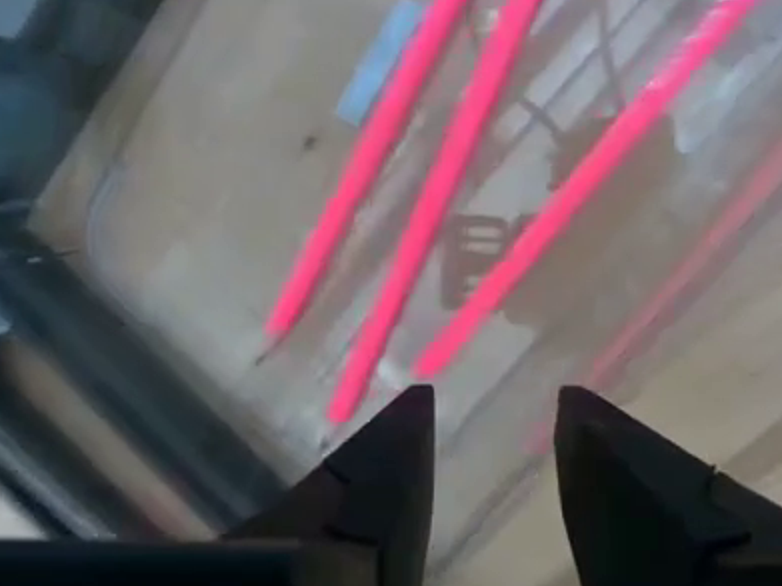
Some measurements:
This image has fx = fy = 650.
Say the move that gets the fingers lined up with the pink pencil at [583, 185]. Reply in plain English.
The planar move that aligns the end effector with the pink pencil at [583, 185] is 31mm right and 25mm up.
What is the forward (approach-axis) distance from the jaw tips to the pink pencil at [583, 185]? Reply in plain English.
The forward offset of the pink pencil at [583, 185] from the gripper's fingertips along the tool axis is 91mm.
